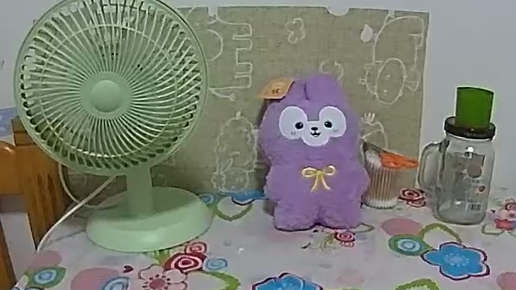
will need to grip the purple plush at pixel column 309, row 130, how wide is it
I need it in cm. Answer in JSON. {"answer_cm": 13.0}
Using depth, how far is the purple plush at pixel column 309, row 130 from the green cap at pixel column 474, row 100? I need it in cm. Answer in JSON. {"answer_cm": 22.8}
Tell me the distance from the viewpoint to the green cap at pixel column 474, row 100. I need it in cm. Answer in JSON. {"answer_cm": 65.9}
